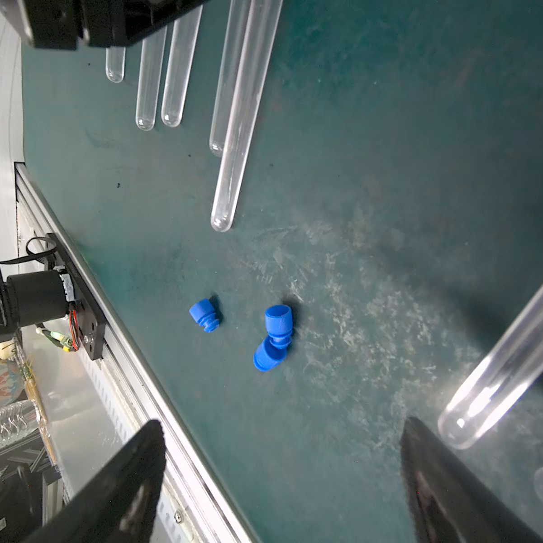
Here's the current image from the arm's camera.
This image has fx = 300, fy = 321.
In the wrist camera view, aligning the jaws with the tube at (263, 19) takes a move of 10 mm left and 125 mm up.
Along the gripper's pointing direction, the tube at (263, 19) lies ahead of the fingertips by 141 mm.
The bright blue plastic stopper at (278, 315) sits 77 mm from the gripper's fingertips.
